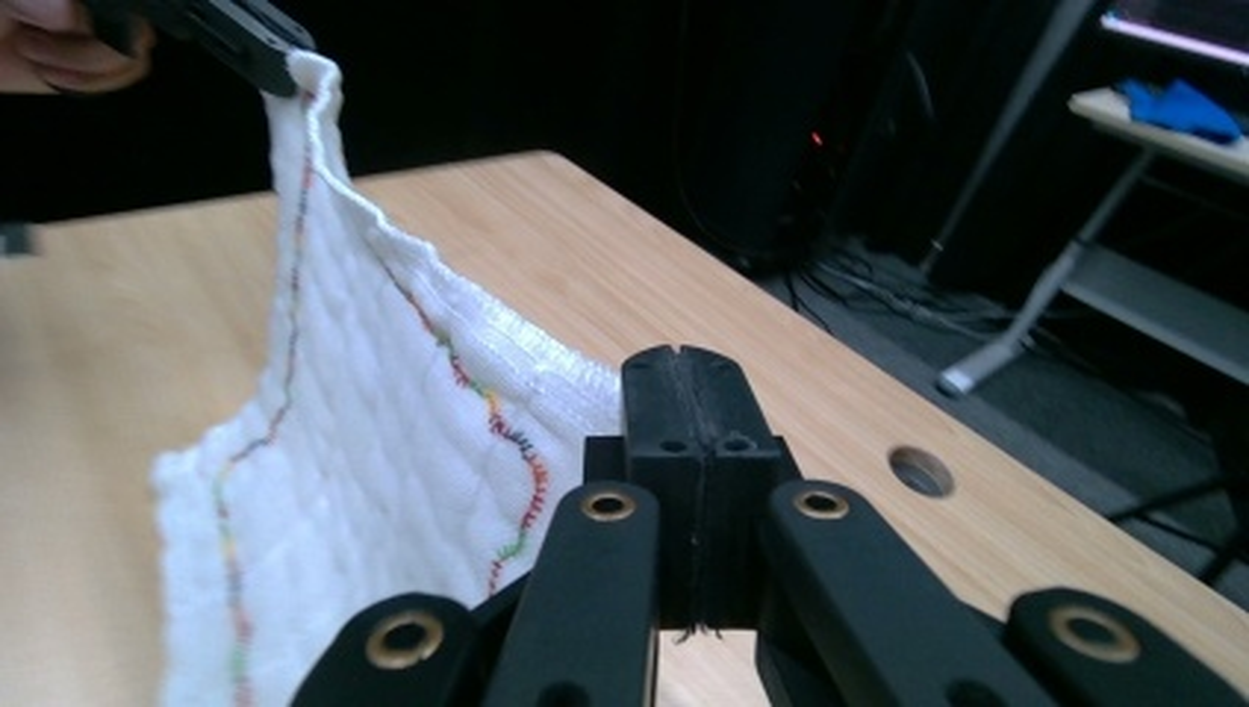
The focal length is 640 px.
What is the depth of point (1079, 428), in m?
1.705
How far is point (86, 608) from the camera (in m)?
0.284
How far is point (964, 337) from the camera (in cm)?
195.4
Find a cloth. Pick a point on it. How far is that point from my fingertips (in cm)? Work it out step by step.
Where the fingertips would meet: pixel (674, 390), depth: about 11.2 cm
Cloth: pixel (1176, 110), depth: about 140.1 cm
Forward = object depth - fingertip depth = 140.1 - 11.2 = 128.9 cm
Right of the fingertips: about 120.9 cm
Down from the fingertips: about -54.1 cm
Total distance = sqrt(forward^2 + right^2 + down^2) = sqrt(128.9^2 + 120.9^2 + (-54.1)^2) = 184.8 cm
